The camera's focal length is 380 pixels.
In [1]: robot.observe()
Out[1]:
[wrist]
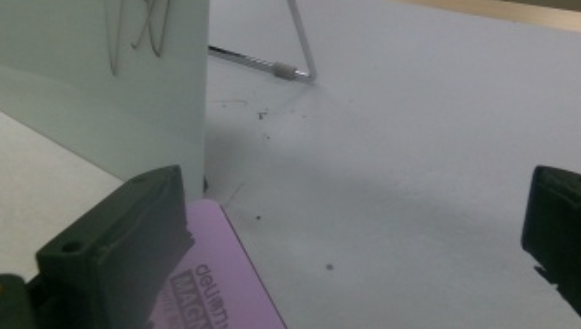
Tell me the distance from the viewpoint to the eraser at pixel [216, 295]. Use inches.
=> 5.5 in.
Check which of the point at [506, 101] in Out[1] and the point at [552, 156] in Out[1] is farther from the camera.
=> The point at [506, 101] in Out[1].
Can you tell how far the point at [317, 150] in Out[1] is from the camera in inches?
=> 9.2 in.
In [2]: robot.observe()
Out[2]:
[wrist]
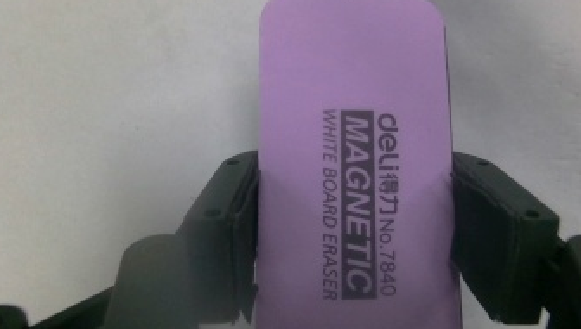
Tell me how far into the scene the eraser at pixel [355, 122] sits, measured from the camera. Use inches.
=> 3.3 in.
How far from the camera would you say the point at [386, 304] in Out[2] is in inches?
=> 3.2 in.
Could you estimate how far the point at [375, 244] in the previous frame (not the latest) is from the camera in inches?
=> 7.1 in.
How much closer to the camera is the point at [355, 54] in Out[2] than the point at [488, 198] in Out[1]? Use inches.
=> 4.3 in.
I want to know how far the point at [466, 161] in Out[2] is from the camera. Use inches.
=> 3.4 in.
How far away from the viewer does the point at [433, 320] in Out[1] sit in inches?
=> 5.9 in.
